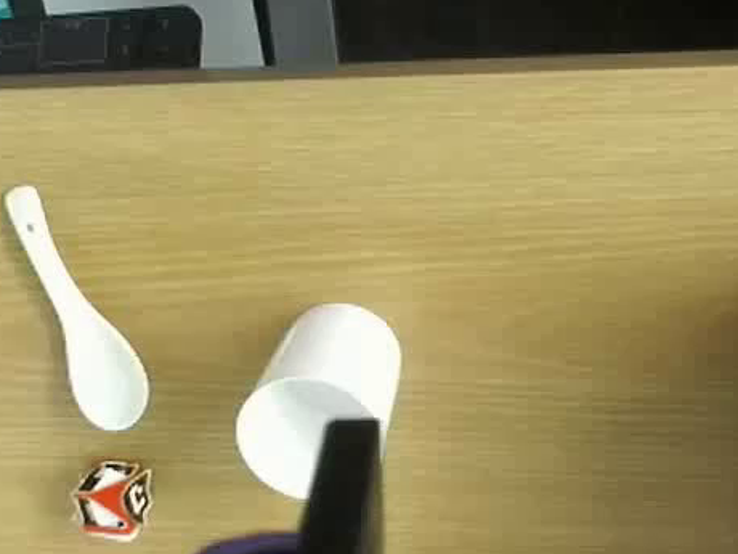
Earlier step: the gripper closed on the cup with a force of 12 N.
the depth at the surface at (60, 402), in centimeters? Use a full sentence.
The distance between the lens and the surface at (60, 402) is 69.0 cm.
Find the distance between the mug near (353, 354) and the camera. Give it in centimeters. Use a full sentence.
The depth of the mug near (353, 354) is 58.9 cm.
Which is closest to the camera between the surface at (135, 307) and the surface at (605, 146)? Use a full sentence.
Of the surface at (135, 307) and the surface at (605, 146), nearest the camera position is the surface at (605, 146).
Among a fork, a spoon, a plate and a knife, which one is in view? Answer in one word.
Spoon
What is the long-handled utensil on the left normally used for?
Scooping and eating soup
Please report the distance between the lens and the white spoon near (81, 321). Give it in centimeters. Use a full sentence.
The picture puts the white spoon near (81, 321) at a depth of 65.5 cm.
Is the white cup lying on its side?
Yes, the white cup is lying on its side.
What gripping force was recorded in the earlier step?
12 N
